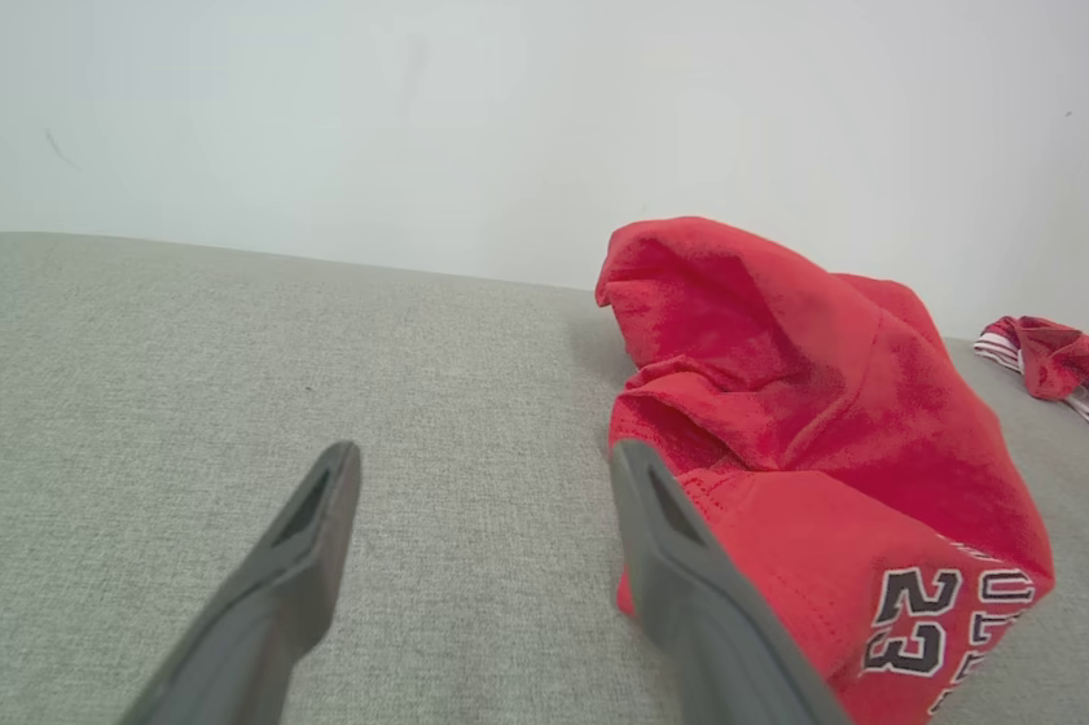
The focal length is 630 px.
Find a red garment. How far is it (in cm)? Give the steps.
Position in the image: (807, 412)
Endpoints: (637, 224), (997, 640)
Apparent size = √((997 - 637)² + (640 - 224)²) = 550 px
Physical size ≈ 20.3 cm
Depth = focal length × physical size / apparent size = 630 × 20.3 / 550 = 23.3 cm
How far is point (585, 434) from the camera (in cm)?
27.6
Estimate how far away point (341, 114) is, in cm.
53.2
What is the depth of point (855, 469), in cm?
21.5
